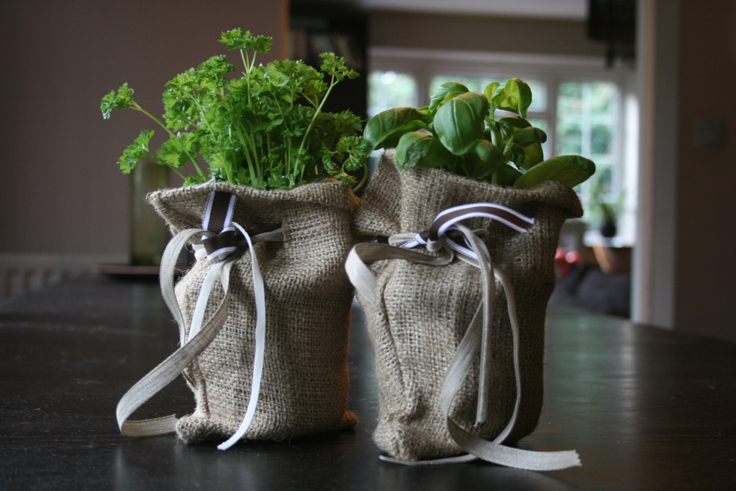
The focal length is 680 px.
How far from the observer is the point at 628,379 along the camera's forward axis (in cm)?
72

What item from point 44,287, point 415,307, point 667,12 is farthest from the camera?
point 667,12

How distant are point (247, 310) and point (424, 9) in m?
6.04

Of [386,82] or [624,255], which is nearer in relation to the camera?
[624,255]

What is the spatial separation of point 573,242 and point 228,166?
5.61 m

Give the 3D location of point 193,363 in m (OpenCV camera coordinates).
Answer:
(-0.12, 0.08, 0.46)

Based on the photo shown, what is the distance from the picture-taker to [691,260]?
2.77 metres

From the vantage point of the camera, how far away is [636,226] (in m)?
2.87

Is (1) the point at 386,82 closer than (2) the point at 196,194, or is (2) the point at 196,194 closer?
(2) the point at 196,194

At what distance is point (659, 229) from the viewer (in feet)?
9.04

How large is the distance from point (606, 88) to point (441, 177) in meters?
6.79

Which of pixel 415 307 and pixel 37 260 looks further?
pixel 37 260

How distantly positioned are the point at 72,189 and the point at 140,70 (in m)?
0.62

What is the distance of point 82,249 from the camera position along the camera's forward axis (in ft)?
10.3

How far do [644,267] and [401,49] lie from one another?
3903 millimetres

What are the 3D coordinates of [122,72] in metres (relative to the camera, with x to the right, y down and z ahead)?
(-1.09, -0.77, 3.04)

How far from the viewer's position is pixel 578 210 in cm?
43

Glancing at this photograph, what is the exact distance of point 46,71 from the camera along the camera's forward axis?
3064 millimetres

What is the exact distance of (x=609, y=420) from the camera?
53cm

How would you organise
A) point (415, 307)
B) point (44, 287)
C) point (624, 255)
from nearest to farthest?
point (415, 307) → point (44, 287) → point (624, 255)

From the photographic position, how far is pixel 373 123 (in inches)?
17.2

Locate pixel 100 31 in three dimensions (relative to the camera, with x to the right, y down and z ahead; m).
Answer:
(-1.19, -0.95, 3.05)

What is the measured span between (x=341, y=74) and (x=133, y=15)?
292 centimetres
